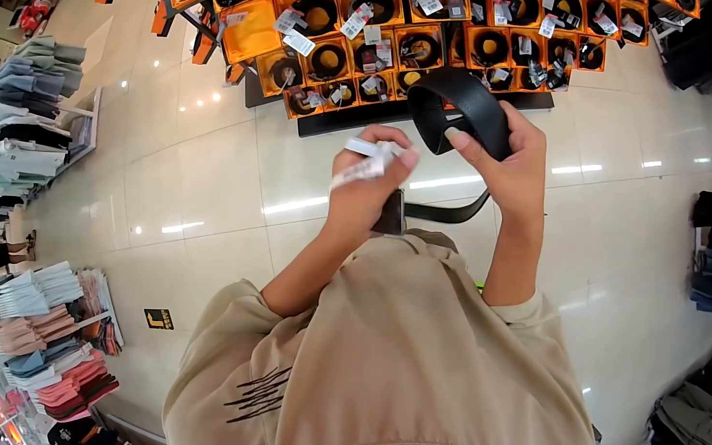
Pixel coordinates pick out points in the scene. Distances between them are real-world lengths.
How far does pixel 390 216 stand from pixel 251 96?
5.107 feet

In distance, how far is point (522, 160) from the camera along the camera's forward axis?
0.764 feet

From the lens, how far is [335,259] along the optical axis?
331 mm

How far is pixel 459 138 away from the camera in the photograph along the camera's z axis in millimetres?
236

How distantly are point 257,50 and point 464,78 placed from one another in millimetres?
648

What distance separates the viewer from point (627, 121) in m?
1.216

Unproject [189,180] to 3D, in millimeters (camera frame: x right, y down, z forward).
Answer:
(-1058, -263, 1675)

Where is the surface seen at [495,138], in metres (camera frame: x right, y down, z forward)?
(0.120, -0.074, 0.234)

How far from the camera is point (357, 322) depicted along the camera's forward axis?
12.31 inches

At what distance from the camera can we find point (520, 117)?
220mm

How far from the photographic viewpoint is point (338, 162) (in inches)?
11.29

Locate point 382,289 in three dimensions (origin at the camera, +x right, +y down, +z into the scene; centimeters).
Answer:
(3.6, 9.4, 41.4)

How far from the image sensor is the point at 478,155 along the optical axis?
23.9 centimetres

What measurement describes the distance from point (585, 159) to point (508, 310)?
1579 mm

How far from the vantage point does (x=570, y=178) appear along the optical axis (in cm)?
141.7
